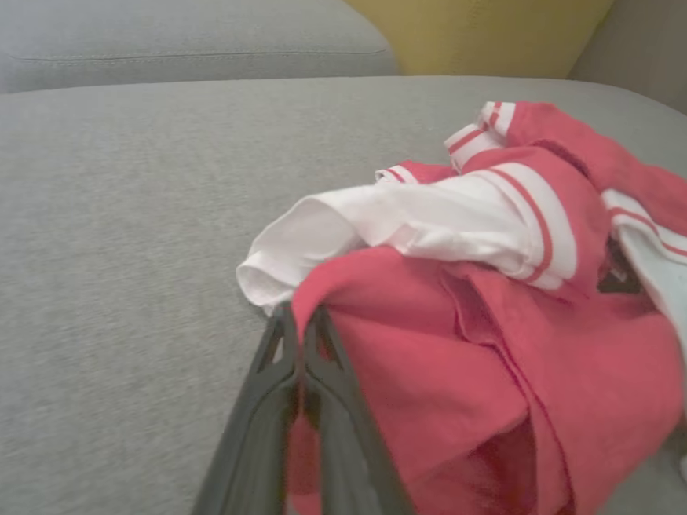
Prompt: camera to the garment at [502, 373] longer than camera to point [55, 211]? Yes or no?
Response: no

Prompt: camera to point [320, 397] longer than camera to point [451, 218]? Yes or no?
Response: no

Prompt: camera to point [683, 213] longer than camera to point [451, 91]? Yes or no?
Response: no

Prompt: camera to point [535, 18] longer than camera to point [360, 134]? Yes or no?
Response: yes

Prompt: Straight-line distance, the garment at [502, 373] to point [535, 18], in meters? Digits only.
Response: 0.655

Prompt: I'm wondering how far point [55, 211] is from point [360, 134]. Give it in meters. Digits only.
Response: 0.199

